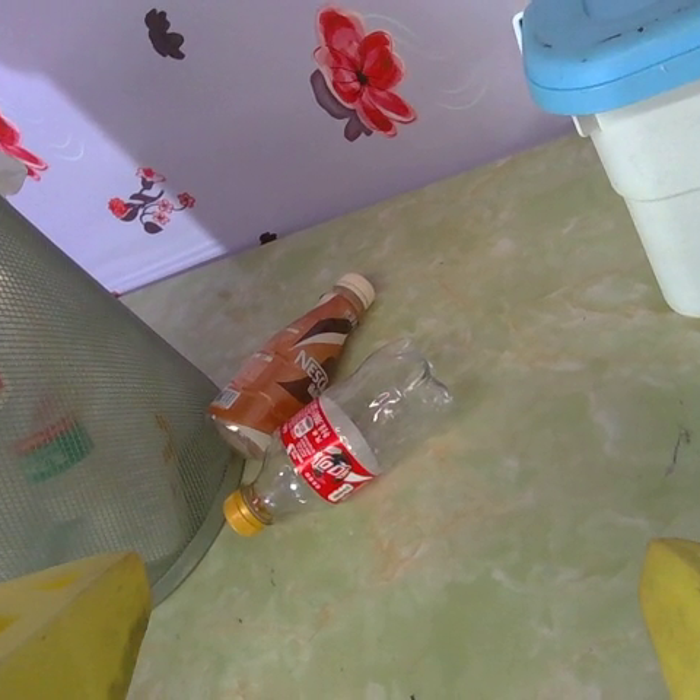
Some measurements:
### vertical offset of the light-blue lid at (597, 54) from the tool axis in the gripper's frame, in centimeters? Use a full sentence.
The up/down offset of the light-blue lid at (597, 54) from the tool axis, in the gripper frame, is 8.3 centimeters up.

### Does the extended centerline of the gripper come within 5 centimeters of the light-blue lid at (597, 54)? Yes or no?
No

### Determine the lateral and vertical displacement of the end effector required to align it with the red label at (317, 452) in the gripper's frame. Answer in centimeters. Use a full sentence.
In the tool frame, pointing the fingers straight at the red label at (317, 452) calls for a shift of 3.9 centimeters left and 12.0 centimeters down.

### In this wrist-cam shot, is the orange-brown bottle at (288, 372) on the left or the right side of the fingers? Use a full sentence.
To bring the tool in line with the orange-brown bottle at (288, 372), nudge it left.

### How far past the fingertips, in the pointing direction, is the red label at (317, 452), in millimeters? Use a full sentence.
The red label at (317, 452) lies ahead of the gripper tips, along the gripper axis, by 206 millimeters.

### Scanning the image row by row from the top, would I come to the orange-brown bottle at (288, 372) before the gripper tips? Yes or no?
Yes.

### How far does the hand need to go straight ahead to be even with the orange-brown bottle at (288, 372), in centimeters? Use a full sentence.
Ignoring sideways offset, the orange-brown bottle at (288, 372) is ahead of the fingertips along the gripper's axis by 29.0 centimeters.

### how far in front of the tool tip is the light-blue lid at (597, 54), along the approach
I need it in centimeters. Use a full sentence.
In the gripper's forward direction, the gap from the tips to the light-blue lid at (597, 54) measures 14.5 centimeters.

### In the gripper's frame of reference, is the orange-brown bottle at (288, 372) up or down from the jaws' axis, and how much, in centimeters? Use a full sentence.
The gripper's vertical error to the orange-brown bottle at (288, 372), expressed in its own frame, is 11.0 centimeters down.

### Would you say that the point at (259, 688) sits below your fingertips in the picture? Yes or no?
Yes.

